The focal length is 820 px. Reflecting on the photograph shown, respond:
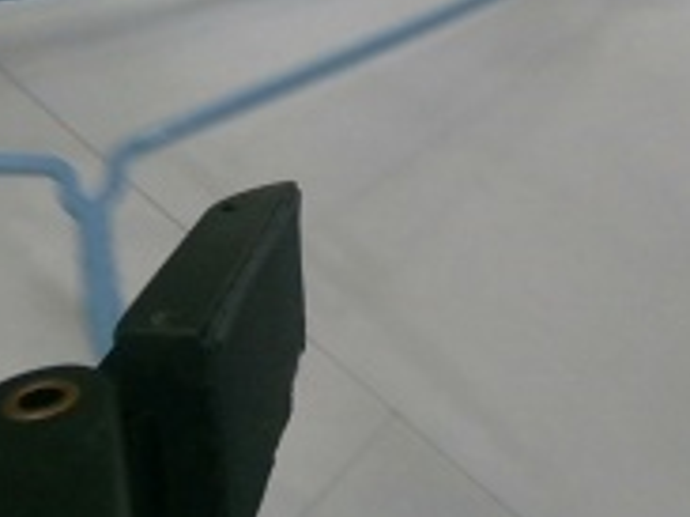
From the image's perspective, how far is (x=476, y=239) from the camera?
0.678 ft

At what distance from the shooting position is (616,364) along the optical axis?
18.7 cm

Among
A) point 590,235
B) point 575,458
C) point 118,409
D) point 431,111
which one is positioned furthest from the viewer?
point 431,111

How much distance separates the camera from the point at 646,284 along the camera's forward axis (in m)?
0.195

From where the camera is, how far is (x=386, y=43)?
24.1cm

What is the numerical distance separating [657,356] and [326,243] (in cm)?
8.6

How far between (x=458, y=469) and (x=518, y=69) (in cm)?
11.5

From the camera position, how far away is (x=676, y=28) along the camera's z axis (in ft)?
0.755

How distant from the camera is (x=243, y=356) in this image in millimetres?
79

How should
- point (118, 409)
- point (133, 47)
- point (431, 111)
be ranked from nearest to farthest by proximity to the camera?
point (118, 409)
point (431, 111)
point (133, 47)

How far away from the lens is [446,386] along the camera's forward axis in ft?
0.623

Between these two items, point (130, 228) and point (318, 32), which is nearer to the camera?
point (130, 228)

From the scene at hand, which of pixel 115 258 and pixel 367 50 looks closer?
pixel 115 258

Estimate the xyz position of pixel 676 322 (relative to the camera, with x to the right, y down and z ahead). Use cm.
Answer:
(8.0, 1.6, 18.9)

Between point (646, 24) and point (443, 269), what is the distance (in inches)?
4.02

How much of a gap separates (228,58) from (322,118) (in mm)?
38

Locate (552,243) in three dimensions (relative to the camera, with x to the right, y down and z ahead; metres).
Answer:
(0.053, -0.004, 0.203)

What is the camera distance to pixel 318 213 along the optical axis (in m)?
0.216

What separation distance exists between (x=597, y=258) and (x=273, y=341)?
0.427 feet

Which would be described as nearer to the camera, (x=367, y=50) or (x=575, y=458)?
(x=575, y=458)

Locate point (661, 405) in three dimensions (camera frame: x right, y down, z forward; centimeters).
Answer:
(7.2, 3.3, 18.1)

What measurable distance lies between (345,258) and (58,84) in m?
0.105

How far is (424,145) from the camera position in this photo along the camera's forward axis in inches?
8.73
